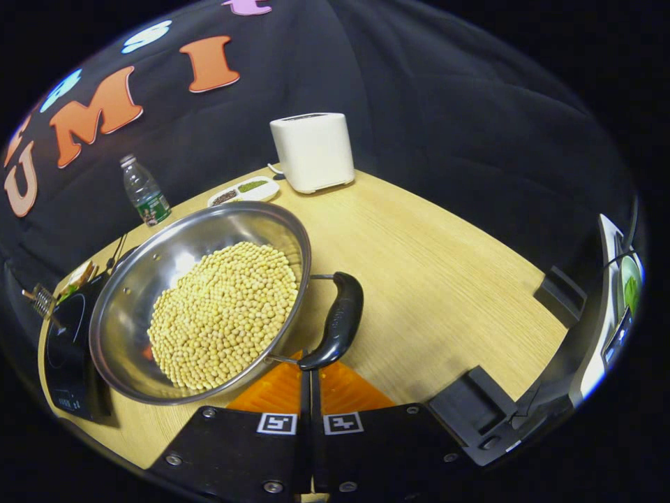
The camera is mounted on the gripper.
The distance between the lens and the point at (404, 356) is 14.8 cm.
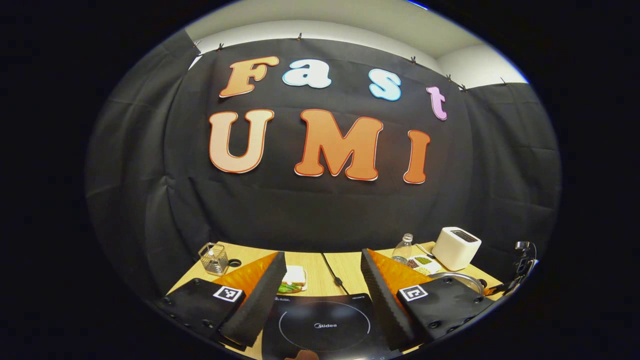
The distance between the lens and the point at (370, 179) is 65.2 cm.
